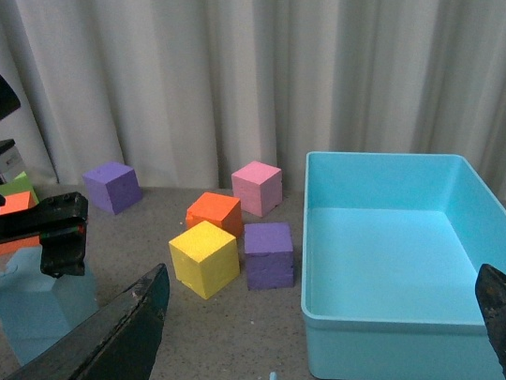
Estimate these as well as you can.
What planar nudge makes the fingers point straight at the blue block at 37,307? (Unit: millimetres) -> Left by 229 mm, down by 185 mm
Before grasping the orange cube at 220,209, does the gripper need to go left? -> Yes
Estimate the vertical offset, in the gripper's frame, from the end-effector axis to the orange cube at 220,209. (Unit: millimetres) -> Down by 215 mm
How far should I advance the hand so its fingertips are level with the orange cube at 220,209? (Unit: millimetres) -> 363 mm
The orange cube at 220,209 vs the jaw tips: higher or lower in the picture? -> Higher
